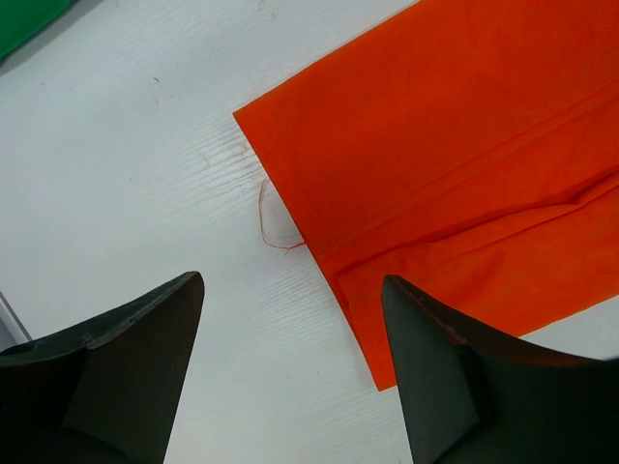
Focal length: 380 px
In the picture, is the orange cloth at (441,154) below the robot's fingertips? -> No.
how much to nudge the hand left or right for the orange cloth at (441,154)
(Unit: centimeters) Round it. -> 10 centimeters to the right.
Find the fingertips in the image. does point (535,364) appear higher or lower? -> Lower.
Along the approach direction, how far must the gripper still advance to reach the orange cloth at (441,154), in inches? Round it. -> About 5 inches.
